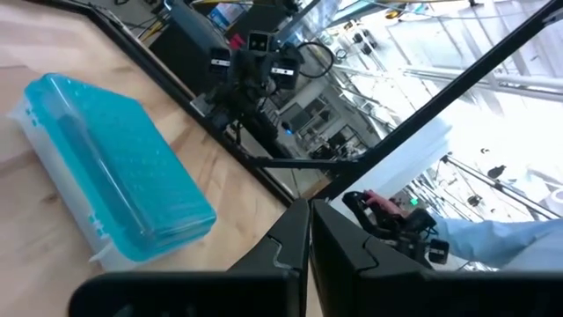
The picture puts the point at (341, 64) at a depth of 4.38 m.
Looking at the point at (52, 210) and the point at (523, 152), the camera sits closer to the point at (52, 210).
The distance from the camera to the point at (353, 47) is 4.30 m.
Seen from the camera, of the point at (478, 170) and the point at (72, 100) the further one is the point at (478, 170).
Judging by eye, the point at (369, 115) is 4.43 m from the camera.
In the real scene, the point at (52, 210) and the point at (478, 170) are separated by 4.69 m, point to point.
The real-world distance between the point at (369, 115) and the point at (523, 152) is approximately 2.02 m.
